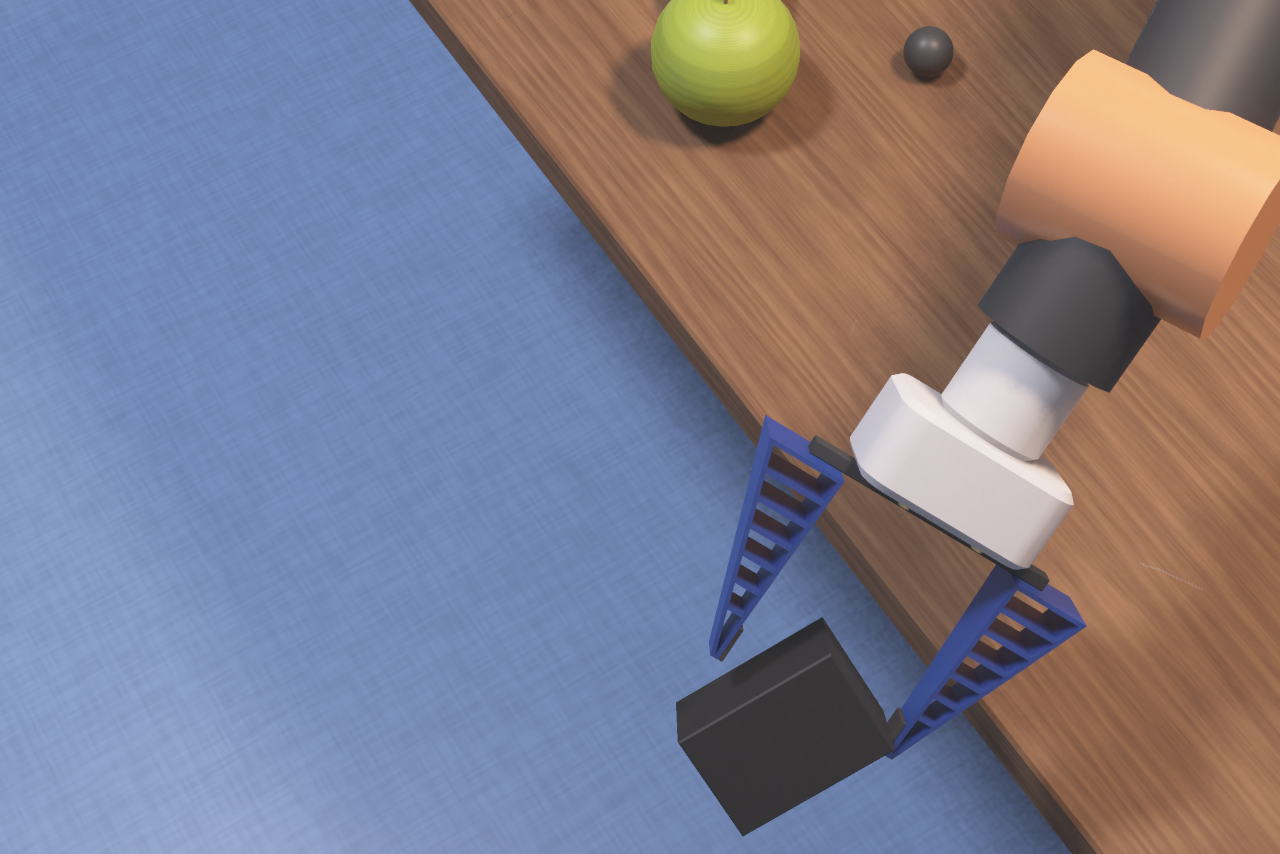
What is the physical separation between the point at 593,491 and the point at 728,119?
2.313 ft

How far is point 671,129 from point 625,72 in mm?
49

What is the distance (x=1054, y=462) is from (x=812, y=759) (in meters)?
0.248

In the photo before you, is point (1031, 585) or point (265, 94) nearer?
point (1031, 585)

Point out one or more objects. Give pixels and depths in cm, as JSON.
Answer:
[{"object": "box", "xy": [782, 727], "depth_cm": 78.7}]

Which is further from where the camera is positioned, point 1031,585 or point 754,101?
point 754,101

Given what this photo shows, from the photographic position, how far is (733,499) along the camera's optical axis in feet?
5.602

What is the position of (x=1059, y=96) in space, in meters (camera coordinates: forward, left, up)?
(0.725, -0.154, 0.121)

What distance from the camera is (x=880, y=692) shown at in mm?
1608

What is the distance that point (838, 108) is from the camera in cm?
108.8

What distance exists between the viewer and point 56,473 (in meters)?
1.743

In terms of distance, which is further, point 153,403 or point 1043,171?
point 153,403

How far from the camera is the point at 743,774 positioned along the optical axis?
79.3 centimetres

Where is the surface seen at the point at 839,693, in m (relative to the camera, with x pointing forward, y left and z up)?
(0.783, -0.079, -0.106)

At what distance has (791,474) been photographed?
776mm

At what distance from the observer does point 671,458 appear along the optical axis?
1.731 meters

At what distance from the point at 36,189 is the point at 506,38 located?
94.2 cm

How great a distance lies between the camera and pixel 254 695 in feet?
5.326
